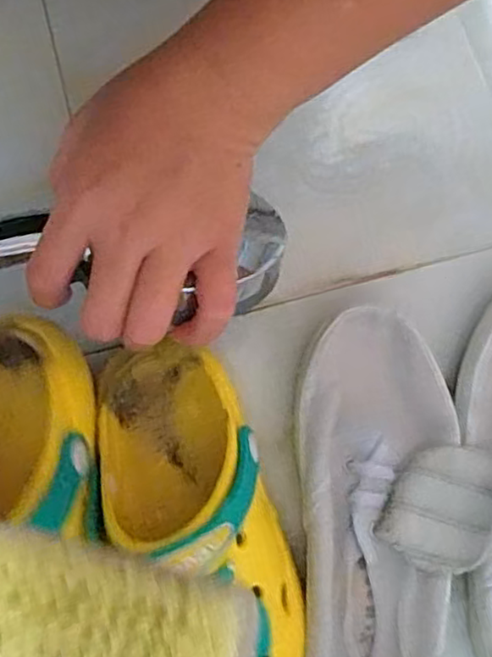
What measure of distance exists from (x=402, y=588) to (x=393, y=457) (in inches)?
2.28

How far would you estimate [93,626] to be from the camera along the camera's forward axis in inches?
7.56

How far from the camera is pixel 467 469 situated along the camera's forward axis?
0.32 meters

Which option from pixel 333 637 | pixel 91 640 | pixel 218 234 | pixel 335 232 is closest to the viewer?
pixel 91 640

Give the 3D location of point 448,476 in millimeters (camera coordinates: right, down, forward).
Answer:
(95, 69, 320)

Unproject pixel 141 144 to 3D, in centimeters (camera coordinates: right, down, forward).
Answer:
(-4.0, -7.1, 25.5)

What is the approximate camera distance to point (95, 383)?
319 millimetres

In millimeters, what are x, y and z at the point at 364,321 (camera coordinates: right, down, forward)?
(59, -4, 334)

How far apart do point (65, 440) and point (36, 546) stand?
87mm

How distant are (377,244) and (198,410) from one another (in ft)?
0.45

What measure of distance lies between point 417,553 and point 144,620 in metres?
0.16

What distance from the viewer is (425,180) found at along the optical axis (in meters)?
0.38

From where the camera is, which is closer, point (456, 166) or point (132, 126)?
point (132, 126)

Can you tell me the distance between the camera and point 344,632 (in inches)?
12.20

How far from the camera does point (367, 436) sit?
1.072 ft

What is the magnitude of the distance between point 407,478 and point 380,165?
0.582 ft

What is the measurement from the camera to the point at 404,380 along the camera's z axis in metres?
0.33

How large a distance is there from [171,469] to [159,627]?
0.445 feet

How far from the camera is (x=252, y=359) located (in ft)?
1.17

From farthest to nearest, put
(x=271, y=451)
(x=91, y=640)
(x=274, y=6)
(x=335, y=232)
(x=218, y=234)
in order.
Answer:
(x=335, y=232) → (x=271, y=451) → (x=218, y=234) → (x=274, y=6) → (x=91, y=640)

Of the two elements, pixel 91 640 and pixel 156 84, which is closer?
pixel 91 640

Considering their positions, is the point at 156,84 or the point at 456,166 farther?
the point at 456,166

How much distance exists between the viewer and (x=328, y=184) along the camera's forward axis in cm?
38.3
